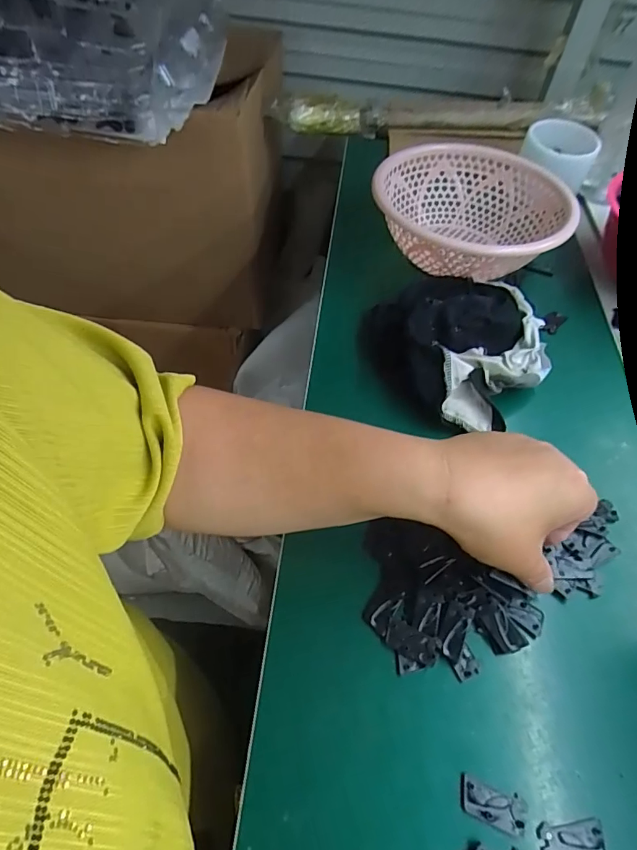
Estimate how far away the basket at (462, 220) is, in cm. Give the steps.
Edge pixels: (371, 191), (579, 221)
Physical span ≈ 22.9 cm
Span in the image = sqrt((579 - 371)^2 + (221 - 191)^2) = 210 px
Focal length ≈ 480 px
Depth = focal length * physical span / span in the image = 480 * 22.9 / 210 = 52.3 cm
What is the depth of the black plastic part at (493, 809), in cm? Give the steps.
Edge pixels: (460, 793), (525, 821)
Physical span ≈ 3.8 cm
Span in the image = sqrt((525 - 460)^2 + (821 - 793)^2) = 71 px
Depth = focal length * physical span / span in the image = 480 * 3.8 / 71 = 25.7 cm
